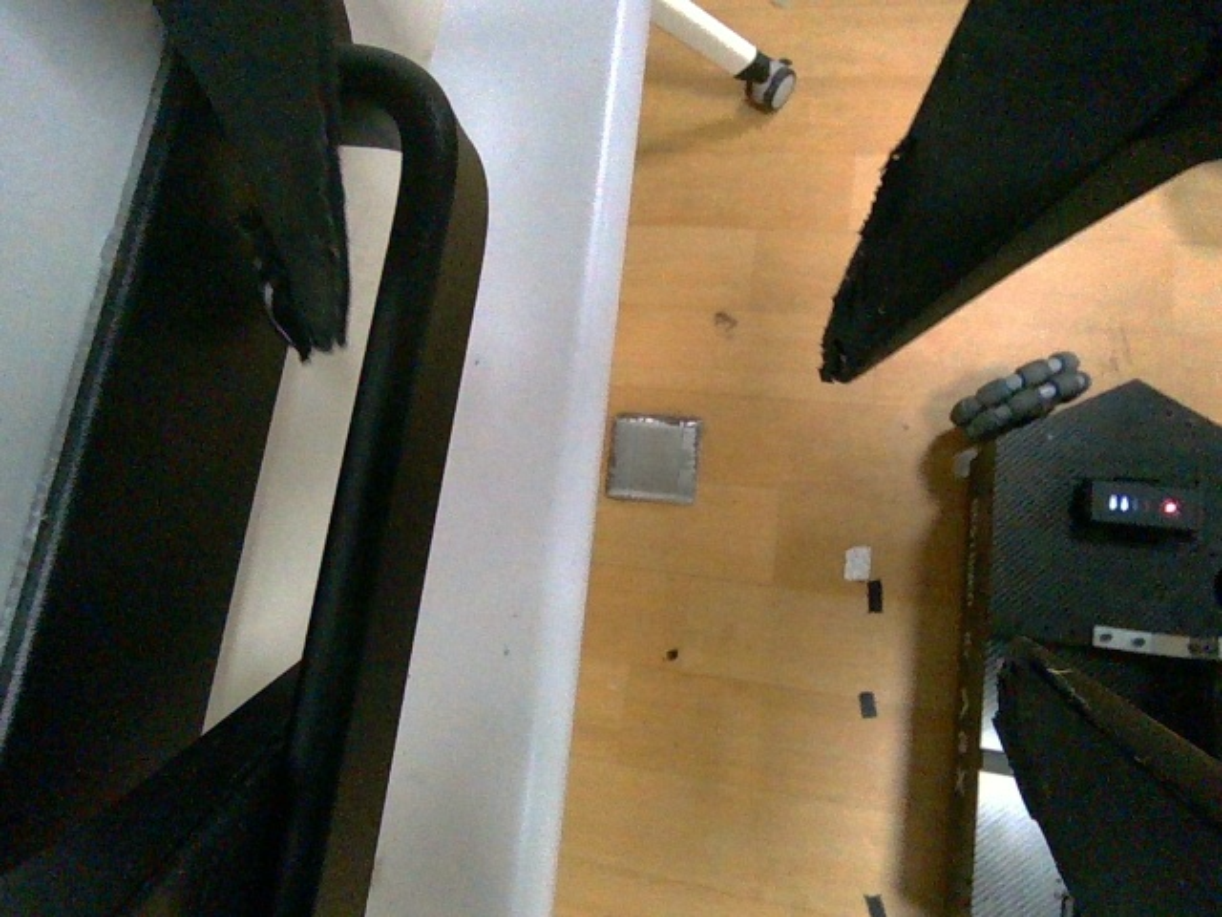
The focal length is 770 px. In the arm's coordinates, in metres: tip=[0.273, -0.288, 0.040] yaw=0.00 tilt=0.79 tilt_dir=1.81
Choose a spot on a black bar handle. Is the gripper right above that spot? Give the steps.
Black bar handle: pixel (390, 478)
Going straight down, the gripper lands at: (770, 653)
Offset right in the image ≈ -0.028 m
Offset up in the image ≈ 0.015 m
Image right, in the arm's axes = (cos(yaw), sin(yaw)) = (cos(0.00), sin(0.00)) = (1.000, 0.000)
Image up, in the arm's axes = (-sin(yaw), cos(yaw)) = (0.000, 1.000)
Move = offset right * image right + offset up * image up = -0.028 * (1.000, 0.000) + 0.015 * (0.000, 1.000) = (-0.028, 0.015) m
New position = tip + move = (0.273, -0.288) + (-0.028, 0.015) = (0.245, -0.273) m
Distance to move = sqrt((-0.028)^2 + 0.015^2) = 0.032 m
Lined up (within 0.02 m)? 0.032 >= 0.02, so no
